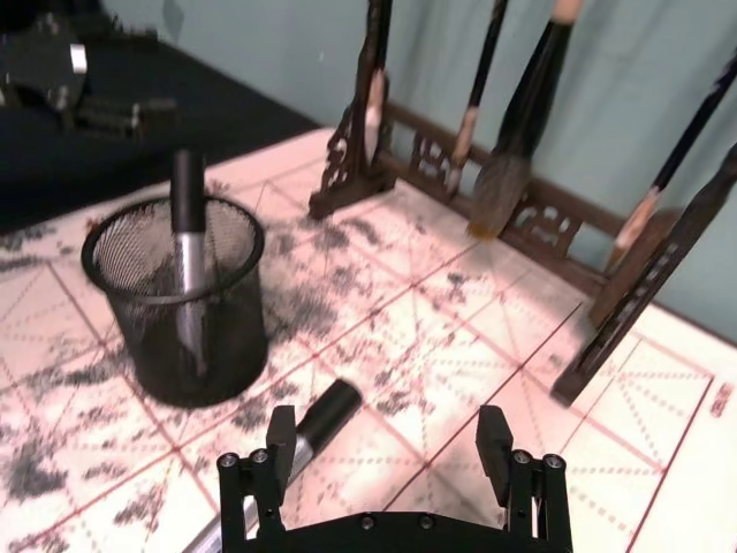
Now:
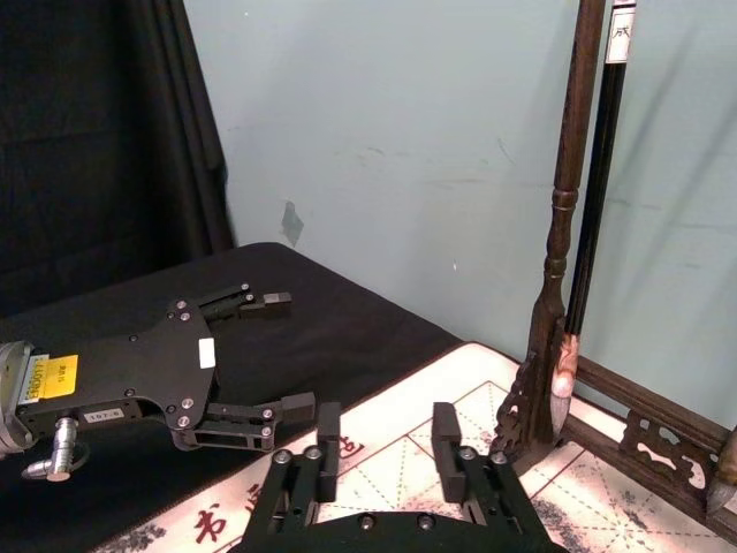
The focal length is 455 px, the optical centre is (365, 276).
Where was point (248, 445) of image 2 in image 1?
[120, 135]
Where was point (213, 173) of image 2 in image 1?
out of view
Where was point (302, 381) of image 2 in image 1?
[178, 145]
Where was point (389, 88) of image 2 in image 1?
out of view
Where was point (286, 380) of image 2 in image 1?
[163, 143]
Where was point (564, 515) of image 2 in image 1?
[373, 227]
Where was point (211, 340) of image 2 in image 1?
[81, 47]
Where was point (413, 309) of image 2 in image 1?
[287, 101]
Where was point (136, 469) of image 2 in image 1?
[22, 194]
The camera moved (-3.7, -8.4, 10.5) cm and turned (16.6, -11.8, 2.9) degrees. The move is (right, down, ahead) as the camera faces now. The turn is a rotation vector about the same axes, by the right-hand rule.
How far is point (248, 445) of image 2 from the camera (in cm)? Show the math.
Same point in image 1: (120, 135)
Lens distortion: small
With the camera's turn undone = (120, 135) rotated by (-16.6, 11.8, -2.9) degrees = (235, 286)
Shift in y = 286 - 445 = -159 px
Pixels from centre = 286 - 276 = 10 px
Depth = (focal length * move down - pixels from centre * move ahead) / shift = (455 * (-8.4) - 10 * 10.5) / (-159) = (-3822 - 105) / (-159) = -3927 / (-159) = 24.7 cm
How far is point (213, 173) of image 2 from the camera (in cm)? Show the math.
Same point in image 1: out of view, so can't triangulate
Estimated depth ≈ 79.5 cm
